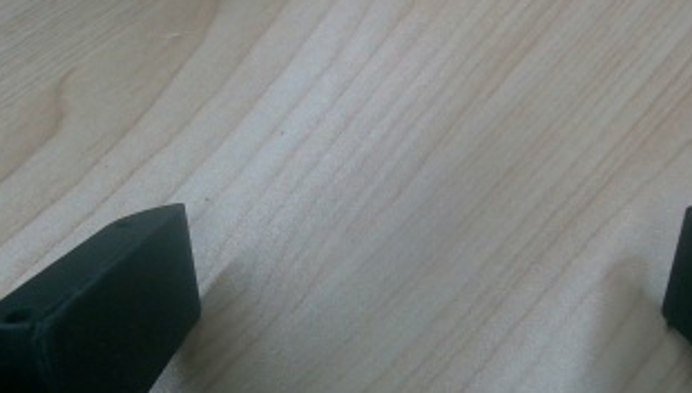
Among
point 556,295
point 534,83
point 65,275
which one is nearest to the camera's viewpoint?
point 65,275

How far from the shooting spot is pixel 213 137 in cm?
12.5

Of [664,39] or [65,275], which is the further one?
[664,39]

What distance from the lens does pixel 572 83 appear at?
12.6 cm

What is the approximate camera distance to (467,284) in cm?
10.3

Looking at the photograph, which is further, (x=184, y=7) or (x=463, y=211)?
(x=184, y=7)

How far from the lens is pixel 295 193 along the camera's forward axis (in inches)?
4.58

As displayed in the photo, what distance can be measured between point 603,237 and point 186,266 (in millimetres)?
89

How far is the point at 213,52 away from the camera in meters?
0.137

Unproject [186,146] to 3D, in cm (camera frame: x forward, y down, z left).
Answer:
(12.4, -1.2, 3.9)

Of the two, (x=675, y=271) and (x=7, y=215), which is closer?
(x=675, y=271)

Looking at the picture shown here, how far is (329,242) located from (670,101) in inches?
3.80

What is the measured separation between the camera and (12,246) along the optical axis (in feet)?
0.378

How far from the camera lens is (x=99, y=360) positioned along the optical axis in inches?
2.56

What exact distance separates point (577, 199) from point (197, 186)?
9.0 centimetres

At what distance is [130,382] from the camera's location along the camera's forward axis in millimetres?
72

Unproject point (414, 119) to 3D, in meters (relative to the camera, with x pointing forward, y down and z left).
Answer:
(0.124, -0.020, -0.018)

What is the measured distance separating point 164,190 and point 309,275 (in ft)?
0.135

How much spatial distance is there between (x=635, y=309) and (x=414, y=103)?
2.80 inches

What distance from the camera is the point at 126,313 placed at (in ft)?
0.233

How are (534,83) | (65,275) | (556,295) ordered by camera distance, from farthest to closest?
1. (534,83)
2. (556,295)
3. (65,275)

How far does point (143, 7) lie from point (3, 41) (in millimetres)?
38

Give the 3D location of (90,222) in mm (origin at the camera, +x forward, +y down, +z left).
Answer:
(116, 6, 58)
